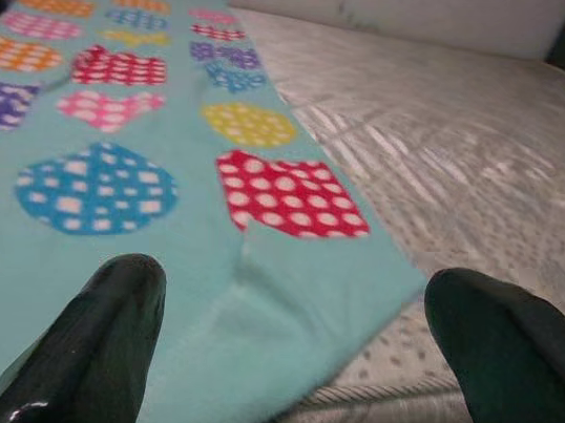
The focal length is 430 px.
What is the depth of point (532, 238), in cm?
47.1
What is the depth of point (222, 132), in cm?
51.7
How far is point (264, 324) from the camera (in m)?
0.276
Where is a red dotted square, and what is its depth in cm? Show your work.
Position in the image: (298, 198)
Opposite edges: (224, 188), (355, 203)
Apparent span = √((355 − 224)² + (203 − 188)²) = 132 px
True span ≈ 13.8 cm
Distance = focal length × true span ÷ apparent span = 430 × 13.8 ÷ 132 = 45.0 cm
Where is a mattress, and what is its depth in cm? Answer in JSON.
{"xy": [473, 152], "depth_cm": 66.1}
